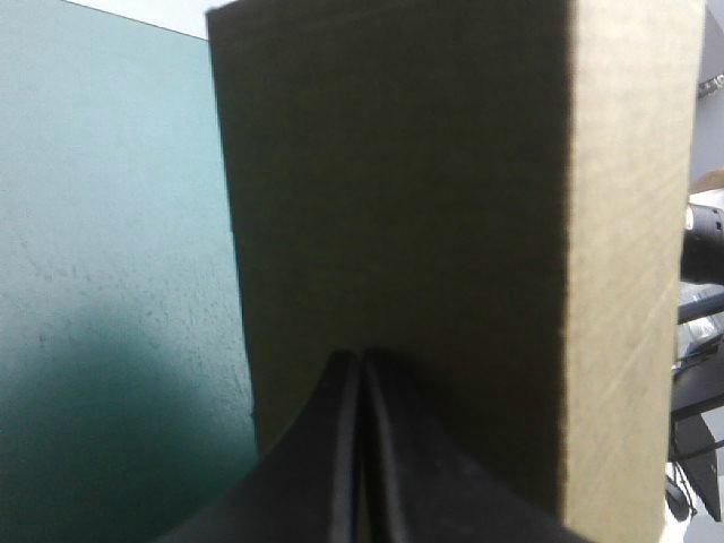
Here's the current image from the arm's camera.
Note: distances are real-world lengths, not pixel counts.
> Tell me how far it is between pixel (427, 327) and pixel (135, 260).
0.410 metres.
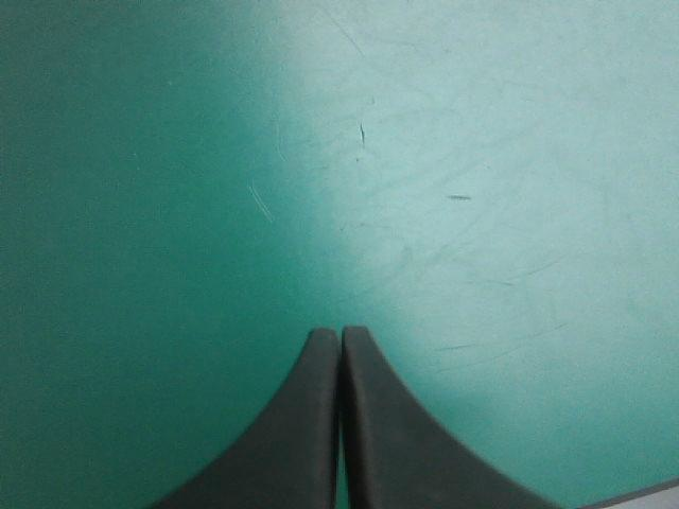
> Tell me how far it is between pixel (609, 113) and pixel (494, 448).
0.151 metres.
